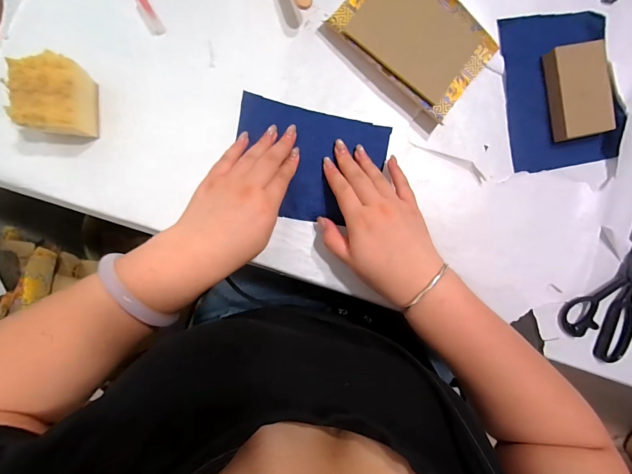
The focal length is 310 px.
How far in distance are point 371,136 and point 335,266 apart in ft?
0.527

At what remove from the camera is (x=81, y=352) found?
263mm

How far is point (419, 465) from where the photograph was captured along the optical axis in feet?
0.594

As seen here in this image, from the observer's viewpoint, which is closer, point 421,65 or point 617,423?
point 421,65

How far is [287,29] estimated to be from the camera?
1.203 feet

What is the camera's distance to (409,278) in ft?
0.979

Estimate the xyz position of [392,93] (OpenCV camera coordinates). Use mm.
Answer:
(92, -169, 372)

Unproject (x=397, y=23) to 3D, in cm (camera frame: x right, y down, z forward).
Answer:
(9.5, -24.6, 36.6)

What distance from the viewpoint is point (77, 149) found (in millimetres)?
352

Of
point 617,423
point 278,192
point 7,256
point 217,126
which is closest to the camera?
point 278,192

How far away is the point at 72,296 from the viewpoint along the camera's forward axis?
0.273 m

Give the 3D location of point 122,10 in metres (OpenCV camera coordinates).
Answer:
(-0.203, -0.238, 0.348)

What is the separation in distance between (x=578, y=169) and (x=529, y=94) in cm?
11.3

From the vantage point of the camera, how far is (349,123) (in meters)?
0.372

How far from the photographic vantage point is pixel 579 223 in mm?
385

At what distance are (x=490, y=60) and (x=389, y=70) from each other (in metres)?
0.124

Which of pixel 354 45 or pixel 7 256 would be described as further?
pixel 7 256

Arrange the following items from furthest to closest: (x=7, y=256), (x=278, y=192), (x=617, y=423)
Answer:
1. (x=617, y=423)
2. (x=7, y=256)
3. (x=278, y=192)

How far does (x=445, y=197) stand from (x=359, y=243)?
14.3 centimetres

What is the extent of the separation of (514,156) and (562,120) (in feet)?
0.215

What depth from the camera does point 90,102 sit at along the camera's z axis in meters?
0.340

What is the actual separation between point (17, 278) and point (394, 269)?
751mm
